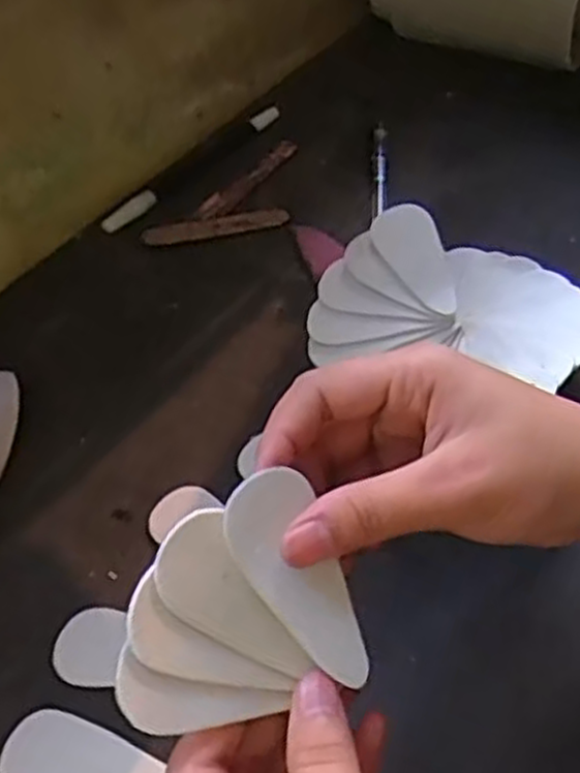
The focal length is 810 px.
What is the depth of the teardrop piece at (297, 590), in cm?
24.5
